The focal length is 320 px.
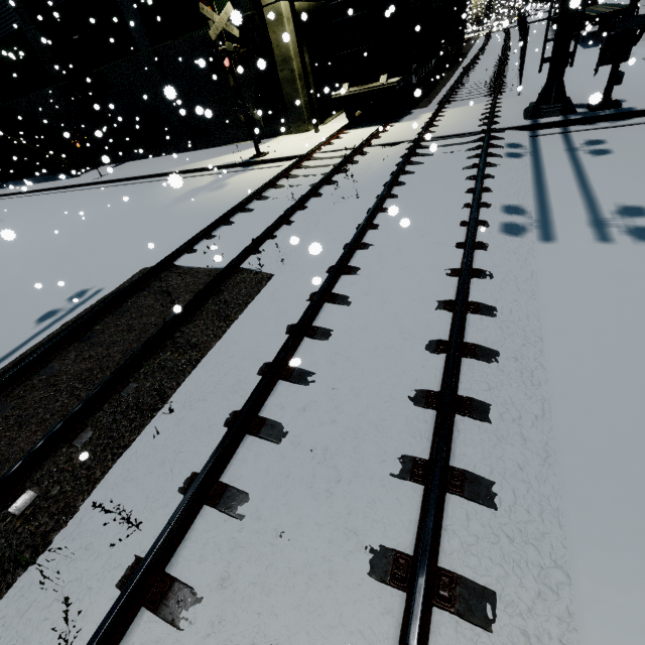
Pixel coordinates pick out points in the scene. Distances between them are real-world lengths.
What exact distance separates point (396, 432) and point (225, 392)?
7.25ft

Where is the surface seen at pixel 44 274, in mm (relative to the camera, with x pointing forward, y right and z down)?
(9609, -8273, -1426)

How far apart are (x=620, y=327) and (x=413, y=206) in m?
4.64

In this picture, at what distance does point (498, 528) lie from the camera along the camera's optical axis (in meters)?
2.54

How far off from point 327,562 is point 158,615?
136 centimetres

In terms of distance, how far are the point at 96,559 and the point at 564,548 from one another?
392 centimetres

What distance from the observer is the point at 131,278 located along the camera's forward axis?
7.96 meters

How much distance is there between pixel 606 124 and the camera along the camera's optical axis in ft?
29.2

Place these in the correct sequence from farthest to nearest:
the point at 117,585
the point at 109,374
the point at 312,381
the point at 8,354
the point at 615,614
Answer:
the point at 8,354
the point at 109,374
the point at 312,381
the point at 117,585
the point at 615,614

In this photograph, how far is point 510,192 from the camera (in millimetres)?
6898

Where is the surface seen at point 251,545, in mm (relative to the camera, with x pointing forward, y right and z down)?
(2775, -611, 1921)

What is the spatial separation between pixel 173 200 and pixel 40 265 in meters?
5.11

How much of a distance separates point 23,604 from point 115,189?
63.4 ft

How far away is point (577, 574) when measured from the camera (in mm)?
2340

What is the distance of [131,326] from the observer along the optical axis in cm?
611

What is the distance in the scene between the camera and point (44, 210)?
56.6 ft

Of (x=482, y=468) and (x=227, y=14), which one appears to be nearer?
(x=482, y=468)

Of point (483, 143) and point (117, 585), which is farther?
point (483, 143)

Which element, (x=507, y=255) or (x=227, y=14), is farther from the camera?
(x=227, y=14)

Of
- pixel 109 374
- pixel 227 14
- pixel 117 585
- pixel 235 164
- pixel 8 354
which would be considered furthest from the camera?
pixel 235 164

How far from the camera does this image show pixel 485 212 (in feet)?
20.9

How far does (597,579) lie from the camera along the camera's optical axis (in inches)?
90.5

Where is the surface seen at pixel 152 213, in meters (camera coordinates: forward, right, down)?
(12.21, -6.43, -4.14)
